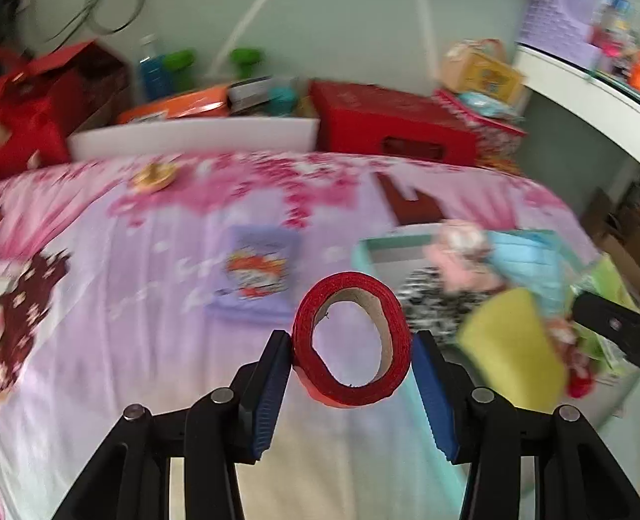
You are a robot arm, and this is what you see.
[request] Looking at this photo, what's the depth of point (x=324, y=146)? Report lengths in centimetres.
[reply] 53.8 cm
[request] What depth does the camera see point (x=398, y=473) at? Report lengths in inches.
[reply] 6.0 in
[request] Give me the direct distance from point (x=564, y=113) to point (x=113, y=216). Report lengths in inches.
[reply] 53.9 in
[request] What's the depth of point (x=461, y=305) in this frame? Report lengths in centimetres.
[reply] 21.0 cm
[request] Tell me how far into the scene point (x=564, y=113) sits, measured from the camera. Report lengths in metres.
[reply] 0.793 m
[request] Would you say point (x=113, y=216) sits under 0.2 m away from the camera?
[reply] no
